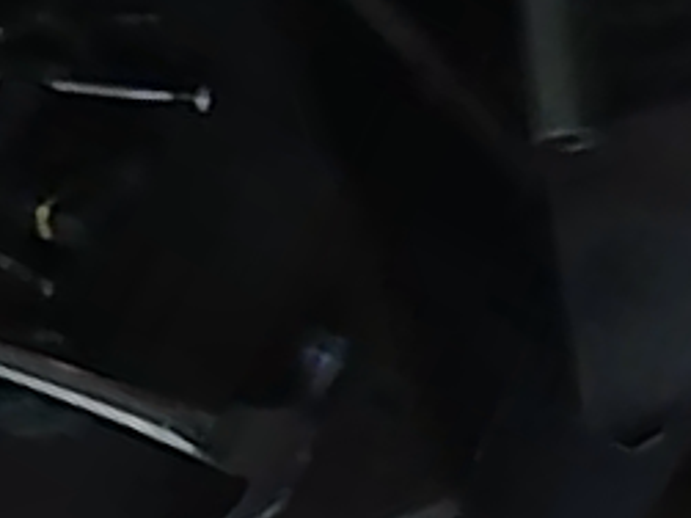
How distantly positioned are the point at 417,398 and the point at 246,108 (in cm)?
19.5

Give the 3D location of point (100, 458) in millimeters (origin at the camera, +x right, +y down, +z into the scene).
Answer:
(-117, 96, 796)

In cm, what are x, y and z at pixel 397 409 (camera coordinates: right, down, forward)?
(2.6, 7.3, 77.4)

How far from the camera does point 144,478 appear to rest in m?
0.788

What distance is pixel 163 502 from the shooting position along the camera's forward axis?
0.778 meters

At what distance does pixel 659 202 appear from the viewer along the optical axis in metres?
1.140

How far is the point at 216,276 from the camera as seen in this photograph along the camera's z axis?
80.2 centimetres

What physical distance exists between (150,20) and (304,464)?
277 millimetres

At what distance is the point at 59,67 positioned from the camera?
86.9cm

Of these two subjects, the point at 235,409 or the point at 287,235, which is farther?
the point at 287,235

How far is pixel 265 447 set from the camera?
74.9 centimetres

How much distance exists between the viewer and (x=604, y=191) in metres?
1.122

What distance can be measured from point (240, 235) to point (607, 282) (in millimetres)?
411

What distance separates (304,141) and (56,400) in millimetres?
198

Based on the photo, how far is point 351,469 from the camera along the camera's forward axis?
75.5 centimetres

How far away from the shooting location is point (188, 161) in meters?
0.843

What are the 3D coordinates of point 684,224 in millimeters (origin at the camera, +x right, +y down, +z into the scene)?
(252, -25, 1153)

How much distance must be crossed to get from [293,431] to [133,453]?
88 millimetres

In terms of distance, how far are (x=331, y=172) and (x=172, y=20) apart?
0.122m
